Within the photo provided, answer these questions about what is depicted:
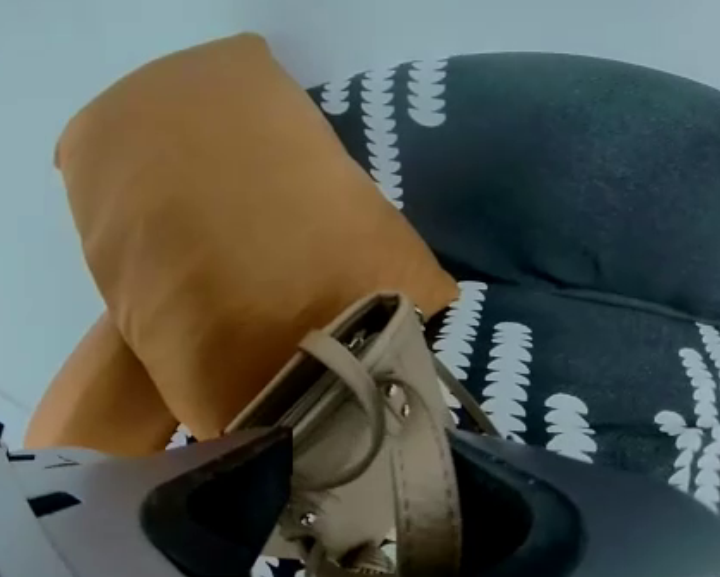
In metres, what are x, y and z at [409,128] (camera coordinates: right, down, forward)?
(0.068, -0.219, 0.325)

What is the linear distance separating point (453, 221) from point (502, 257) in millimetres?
92

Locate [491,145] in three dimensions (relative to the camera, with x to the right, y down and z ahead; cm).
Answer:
(16.8, -18.2, 29.3)

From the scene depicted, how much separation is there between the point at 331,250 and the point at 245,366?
5.78 inches

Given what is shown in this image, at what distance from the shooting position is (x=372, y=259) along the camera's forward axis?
0.974 feet

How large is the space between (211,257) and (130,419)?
0.30 meters

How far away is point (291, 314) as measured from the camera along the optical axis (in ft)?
0.83

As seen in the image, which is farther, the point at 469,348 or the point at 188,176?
the point at 469,348

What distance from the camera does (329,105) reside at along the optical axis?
1.165 ft

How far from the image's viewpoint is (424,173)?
0.35 m

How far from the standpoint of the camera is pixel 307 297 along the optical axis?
0.857ft

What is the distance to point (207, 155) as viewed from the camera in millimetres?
222

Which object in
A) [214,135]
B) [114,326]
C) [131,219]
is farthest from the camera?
[114,326]

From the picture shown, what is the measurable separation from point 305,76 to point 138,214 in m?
0.37

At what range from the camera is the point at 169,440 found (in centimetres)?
32.3

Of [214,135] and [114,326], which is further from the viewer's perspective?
[114,326]

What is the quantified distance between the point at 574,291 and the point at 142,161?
583mm

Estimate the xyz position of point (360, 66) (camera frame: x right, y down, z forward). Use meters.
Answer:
(0.004, -0.355, 0.348)

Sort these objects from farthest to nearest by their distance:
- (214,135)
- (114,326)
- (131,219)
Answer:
(114,326) → (214,135) → (131,219)

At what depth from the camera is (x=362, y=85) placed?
1.076 feet

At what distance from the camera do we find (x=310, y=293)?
10.33 inches

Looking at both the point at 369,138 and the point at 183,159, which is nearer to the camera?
the point at 183,159

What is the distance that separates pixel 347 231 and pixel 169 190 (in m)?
0.18
